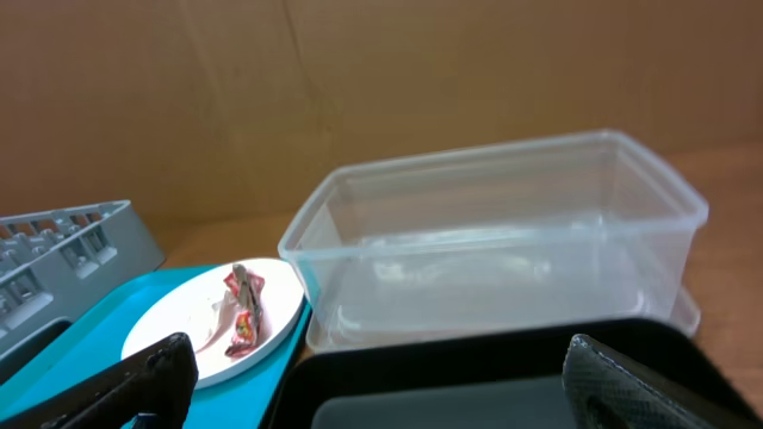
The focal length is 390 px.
I need the offset from my fingertips to the black tray at (x=515, y=355) along my own left/right, up/down and forward/back axes. A rough figure will do. Right 10 cm, down 14 cm, forward 14 cm.
Under 20 cm from my fingertips to the teal tray at (x=229, y=405)? Nope.
Which way should I jog the tool to line it up with the round white plate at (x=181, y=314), left or right? Left.
The round white plate: still ahead of the fingertips after they advance 50 cm in the direction they face? Nope.
